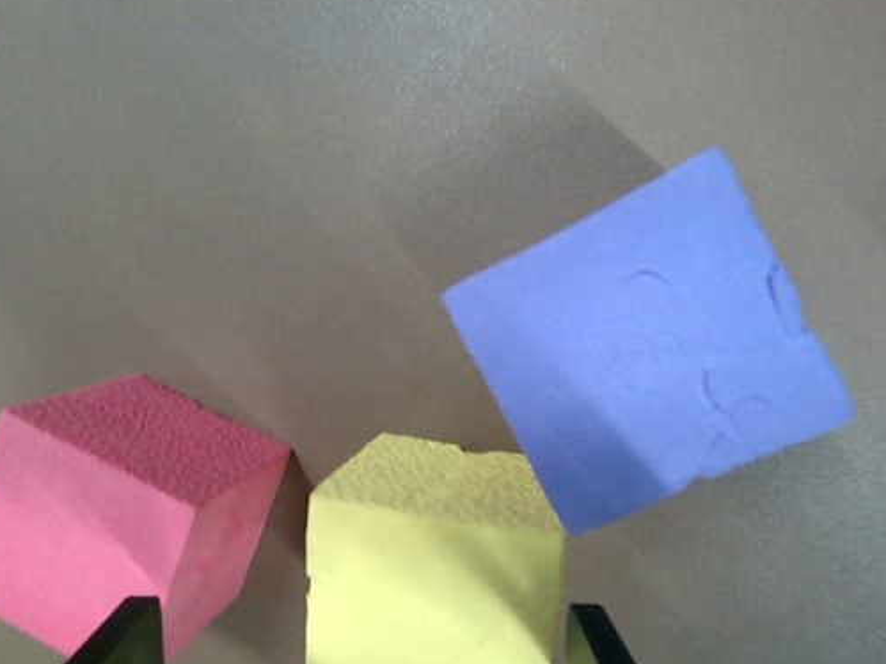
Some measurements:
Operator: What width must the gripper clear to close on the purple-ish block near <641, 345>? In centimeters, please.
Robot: Around 6.0 centimetres.
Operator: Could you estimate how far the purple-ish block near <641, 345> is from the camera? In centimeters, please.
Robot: Around 13.7 centimetres.
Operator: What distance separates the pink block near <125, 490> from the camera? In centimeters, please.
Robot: Around 17.2 centimetres.
